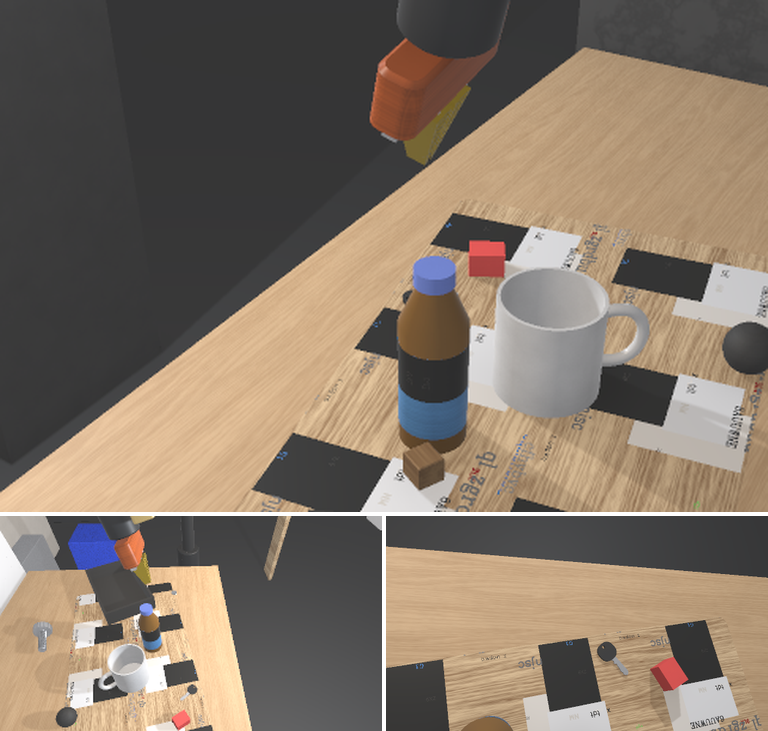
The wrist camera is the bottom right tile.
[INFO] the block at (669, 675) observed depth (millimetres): 382
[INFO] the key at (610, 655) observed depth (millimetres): 392
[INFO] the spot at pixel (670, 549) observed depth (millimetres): 1520
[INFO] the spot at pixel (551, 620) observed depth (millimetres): 390
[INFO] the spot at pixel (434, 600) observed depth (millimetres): 361
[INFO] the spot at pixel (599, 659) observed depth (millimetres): 391
